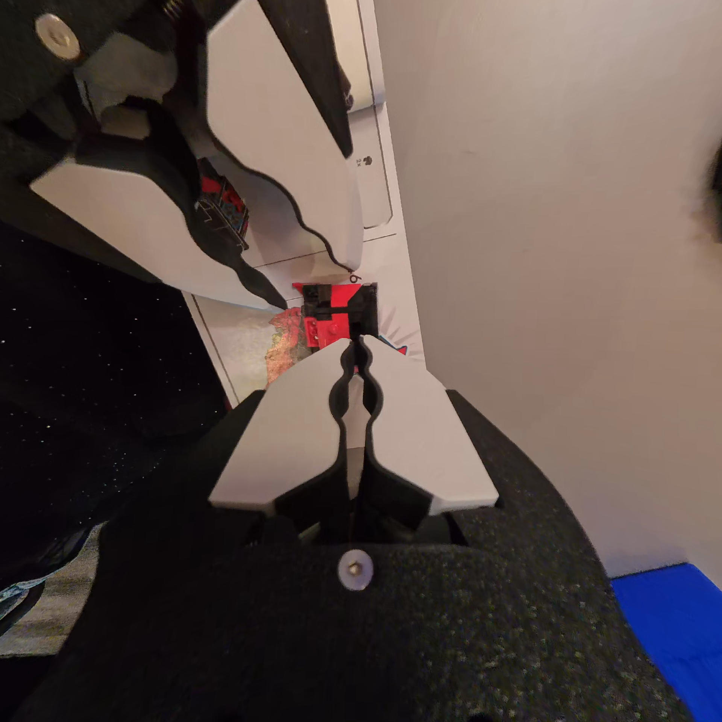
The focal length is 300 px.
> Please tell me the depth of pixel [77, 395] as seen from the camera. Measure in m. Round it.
The distance between the lens and pixel [77, 395] is 0.18 meters.
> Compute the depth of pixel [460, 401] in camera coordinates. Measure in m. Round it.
The camera is separated from pixel [460, 401] by 0.09 meters.
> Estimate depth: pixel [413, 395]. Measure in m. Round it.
Pixel [413, 395] lies at roughly 0.09 meters from the camera.
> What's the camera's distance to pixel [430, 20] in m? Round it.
The z-distance from the camera to pixel [430, 20] is 0.12 meters.
